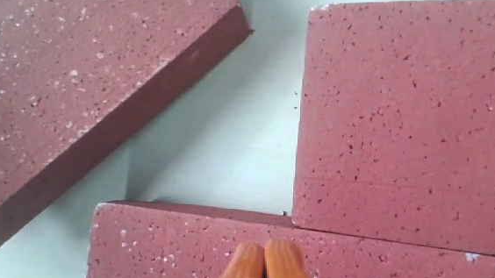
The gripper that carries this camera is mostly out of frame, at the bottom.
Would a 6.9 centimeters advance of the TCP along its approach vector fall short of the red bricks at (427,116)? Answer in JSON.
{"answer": true}
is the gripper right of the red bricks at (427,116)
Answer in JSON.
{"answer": false}
